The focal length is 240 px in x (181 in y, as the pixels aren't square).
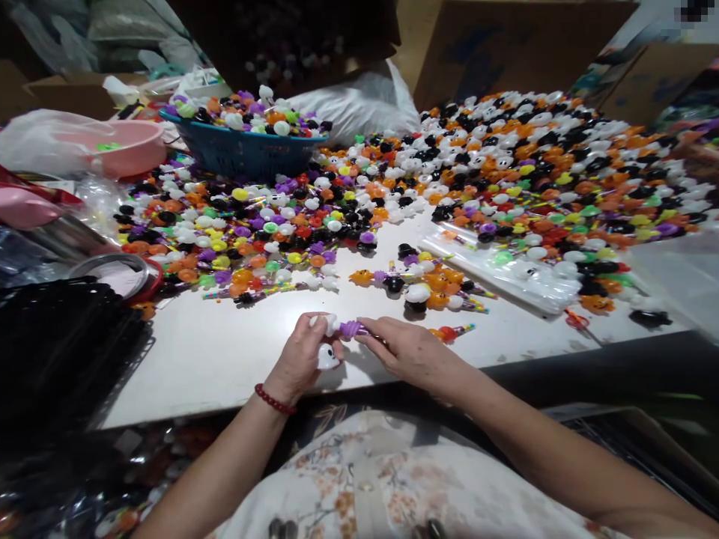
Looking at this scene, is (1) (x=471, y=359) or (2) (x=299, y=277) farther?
(2) (x=299, y=277)

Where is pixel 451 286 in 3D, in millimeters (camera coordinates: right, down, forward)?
(180, 45, 499)

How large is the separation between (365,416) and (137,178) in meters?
0.988

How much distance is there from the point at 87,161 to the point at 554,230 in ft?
3.704

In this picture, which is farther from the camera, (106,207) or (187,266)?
(106,207)

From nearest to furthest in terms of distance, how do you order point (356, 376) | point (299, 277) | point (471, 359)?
1. point (356, 376)
2. point (471, 359)
3. point (299, 277)

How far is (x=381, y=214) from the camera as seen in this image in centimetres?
63.2

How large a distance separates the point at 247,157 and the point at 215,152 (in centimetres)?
6.8

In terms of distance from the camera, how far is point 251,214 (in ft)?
1.651

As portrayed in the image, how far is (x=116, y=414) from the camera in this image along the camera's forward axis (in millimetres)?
286

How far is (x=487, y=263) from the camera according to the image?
0.540 meters

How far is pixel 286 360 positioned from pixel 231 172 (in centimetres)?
55.8

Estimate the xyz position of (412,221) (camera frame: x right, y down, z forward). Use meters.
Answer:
(0.138, -0.171, 0.662)

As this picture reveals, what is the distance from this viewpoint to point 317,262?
0.466 metres

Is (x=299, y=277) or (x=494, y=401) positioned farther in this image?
(x=299, y=277)

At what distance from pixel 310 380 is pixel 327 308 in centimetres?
17.2

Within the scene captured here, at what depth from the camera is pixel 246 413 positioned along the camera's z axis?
25.6 cm

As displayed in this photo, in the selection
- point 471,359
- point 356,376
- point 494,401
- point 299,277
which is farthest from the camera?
point 299,277

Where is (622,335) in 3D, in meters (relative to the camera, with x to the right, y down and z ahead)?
(0.472, 0.160, 0.493)

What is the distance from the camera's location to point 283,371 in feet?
0.896

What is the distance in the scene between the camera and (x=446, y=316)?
0.469 metres

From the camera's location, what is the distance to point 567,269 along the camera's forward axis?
0.510 m

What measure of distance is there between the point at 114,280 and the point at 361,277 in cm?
47.8
